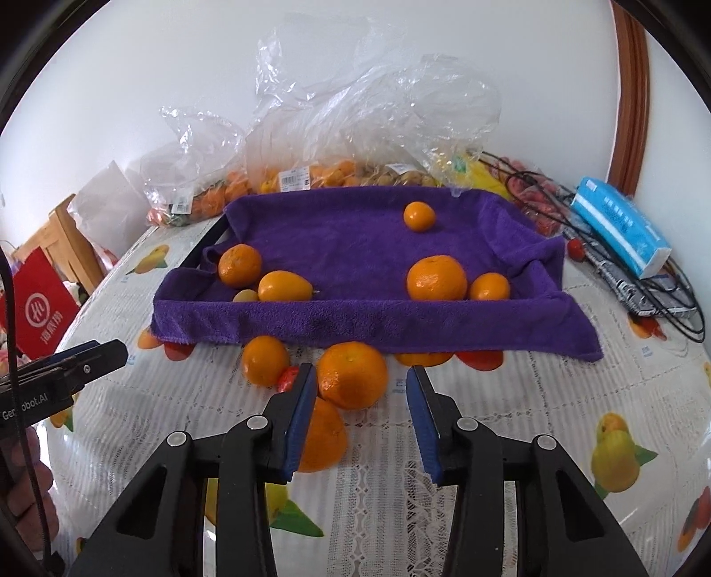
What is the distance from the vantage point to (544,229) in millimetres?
286

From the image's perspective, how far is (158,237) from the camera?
351mm

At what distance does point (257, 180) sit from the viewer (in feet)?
1.248

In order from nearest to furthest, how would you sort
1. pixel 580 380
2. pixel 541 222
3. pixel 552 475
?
pixel 552 475 → pixel 580 380 → pixel 541 222

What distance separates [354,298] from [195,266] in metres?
0.169

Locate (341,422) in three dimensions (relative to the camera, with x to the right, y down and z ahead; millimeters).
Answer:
(-10, 62, 130)

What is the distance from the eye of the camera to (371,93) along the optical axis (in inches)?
9.90

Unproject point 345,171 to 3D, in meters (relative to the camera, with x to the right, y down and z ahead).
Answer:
(-0.023, -0.191, 0.366)

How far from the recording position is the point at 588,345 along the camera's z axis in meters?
0.161

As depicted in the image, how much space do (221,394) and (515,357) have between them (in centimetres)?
21.1

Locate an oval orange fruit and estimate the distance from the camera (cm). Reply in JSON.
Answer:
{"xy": [285, 287], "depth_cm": 19.7}

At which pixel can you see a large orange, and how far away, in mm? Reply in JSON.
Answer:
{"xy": [437, 278], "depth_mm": 184}

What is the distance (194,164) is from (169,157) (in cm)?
6.2

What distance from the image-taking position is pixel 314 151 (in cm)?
32.9

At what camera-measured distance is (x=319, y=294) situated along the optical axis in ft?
0.740

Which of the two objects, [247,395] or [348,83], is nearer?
[247,395]

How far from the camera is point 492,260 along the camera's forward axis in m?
0.247

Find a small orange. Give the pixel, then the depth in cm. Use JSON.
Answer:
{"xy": [418, 216], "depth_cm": 27.5}

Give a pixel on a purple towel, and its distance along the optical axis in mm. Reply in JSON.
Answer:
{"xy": [356, 248], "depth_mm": 273}

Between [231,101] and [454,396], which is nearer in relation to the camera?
[454,396]

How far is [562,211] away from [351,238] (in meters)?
0.281
